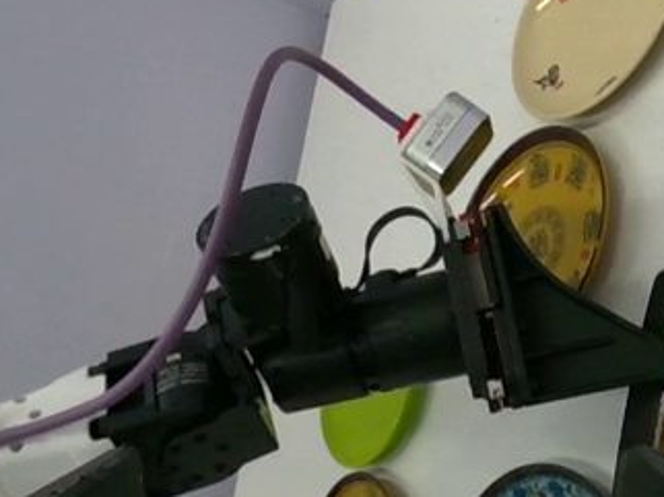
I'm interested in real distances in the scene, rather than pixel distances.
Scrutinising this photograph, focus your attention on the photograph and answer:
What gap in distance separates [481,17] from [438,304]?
1.216 ft

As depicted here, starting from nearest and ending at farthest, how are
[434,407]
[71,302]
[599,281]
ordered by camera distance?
[599,281] < [434,407] < [71,302]

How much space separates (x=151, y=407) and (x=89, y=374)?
5.6 centimetres

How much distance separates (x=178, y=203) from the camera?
3.134 feet

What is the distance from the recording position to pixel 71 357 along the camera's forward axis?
2.905 ft

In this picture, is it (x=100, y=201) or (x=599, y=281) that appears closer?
(x=599, y=281)

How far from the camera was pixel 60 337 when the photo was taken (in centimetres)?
88.5

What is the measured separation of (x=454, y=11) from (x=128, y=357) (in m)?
0.456

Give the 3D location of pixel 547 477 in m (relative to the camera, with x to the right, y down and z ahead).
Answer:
(0.122, 0.130, 0.444)

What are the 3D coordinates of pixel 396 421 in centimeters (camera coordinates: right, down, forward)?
(4.9, 13.0, 59.8)

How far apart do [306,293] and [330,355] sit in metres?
0.039

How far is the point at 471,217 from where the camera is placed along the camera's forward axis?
1.276 ft

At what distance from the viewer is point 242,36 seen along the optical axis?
101.3 cm

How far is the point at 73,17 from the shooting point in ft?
3.062

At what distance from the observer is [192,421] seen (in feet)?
1.268

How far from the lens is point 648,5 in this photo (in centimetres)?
49.5

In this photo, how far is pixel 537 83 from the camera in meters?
0.574

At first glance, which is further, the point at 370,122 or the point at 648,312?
the point at 370,122

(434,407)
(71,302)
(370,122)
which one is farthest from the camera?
(71,302)

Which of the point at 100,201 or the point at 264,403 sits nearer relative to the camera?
the point at 264,403

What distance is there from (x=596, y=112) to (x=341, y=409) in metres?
0.326

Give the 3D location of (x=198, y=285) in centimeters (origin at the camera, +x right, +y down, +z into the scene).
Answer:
(-6.0, 1.8, 37.7)

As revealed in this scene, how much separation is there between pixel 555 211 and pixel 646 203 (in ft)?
0.247
